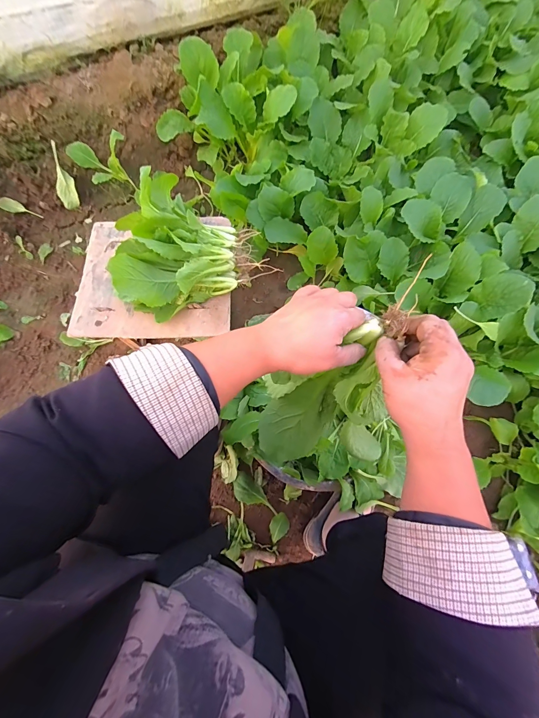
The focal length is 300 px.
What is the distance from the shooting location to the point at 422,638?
0.217 metres

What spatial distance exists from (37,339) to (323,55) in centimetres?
119.6

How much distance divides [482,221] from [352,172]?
0.391 m

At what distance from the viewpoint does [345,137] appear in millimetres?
862

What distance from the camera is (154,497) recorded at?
34.0 centimetres

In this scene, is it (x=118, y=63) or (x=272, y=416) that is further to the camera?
(x=118, y=63)

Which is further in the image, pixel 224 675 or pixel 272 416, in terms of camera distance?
pixel 272 416

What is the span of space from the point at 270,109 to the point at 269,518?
40.81 inches

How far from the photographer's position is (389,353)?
0.907 feet

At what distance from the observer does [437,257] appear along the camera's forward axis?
72.9cm

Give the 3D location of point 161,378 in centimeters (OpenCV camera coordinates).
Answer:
(-9.0, 1.6, 24.5)

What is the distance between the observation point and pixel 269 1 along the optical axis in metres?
1.012

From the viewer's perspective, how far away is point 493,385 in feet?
1.981

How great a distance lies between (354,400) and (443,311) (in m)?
0.543

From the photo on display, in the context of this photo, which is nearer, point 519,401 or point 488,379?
point 488,379

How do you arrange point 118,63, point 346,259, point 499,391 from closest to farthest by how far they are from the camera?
point 499,391 → point 346,259 → point 118,63

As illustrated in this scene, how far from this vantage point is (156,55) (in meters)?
0.911

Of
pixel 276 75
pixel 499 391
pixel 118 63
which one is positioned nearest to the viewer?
pixel 499 391

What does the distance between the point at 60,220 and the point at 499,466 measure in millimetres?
1335

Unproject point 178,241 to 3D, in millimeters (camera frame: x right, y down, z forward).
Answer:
(-164, -213, 533)

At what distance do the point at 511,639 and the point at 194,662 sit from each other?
21.7 centimetres

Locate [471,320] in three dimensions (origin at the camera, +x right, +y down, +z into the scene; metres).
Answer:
(0.437, -0.084, 0.639)

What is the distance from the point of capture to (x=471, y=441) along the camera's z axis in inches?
28.75
